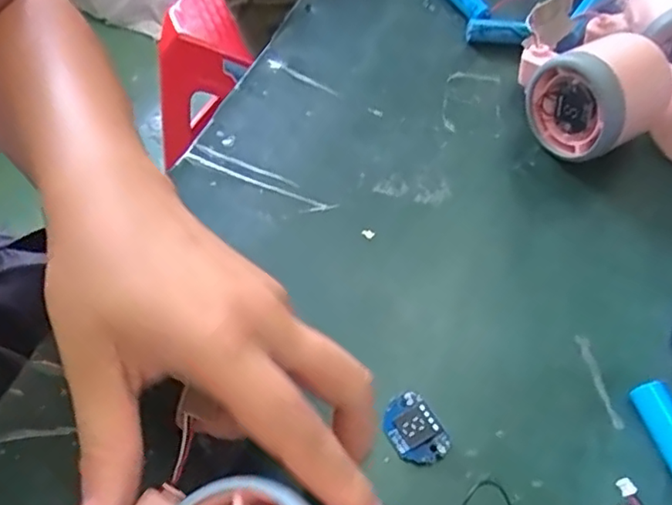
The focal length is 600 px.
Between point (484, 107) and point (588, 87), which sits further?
point (484, 107)

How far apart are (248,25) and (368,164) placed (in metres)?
0.477

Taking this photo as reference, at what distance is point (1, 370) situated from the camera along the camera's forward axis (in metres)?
0.324

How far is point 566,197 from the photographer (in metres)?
0.336

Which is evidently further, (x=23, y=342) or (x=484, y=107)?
(x=484, y=107)

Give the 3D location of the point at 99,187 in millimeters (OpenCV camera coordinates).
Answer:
(-86, -24, 217)

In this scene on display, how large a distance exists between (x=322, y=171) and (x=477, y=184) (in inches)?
3.35

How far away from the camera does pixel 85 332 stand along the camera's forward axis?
19.3cm

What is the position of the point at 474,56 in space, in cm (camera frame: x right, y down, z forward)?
(8.9, -12.6, 39.3)

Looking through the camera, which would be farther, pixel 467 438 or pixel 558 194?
pixel 558 194

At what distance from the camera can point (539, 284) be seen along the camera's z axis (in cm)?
30.4

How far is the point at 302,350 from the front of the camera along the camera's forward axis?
0.658ft

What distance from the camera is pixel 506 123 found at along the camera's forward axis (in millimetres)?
362

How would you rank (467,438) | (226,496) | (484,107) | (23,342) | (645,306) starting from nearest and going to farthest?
(226,496)
(467,438)
(645,306)
(23,342)
(484,107)

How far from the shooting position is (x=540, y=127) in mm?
349

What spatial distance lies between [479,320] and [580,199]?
0.103m

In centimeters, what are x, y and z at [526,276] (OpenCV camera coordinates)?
(9.7, 1.2, 30.5)

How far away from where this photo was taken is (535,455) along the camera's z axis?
0.250 metres

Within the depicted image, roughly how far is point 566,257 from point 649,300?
0.043 meters

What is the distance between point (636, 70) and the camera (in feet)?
1.126

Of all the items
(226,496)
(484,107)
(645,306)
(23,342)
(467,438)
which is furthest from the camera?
(484,107)

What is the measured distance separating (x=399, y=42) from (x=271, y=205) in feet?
0.500
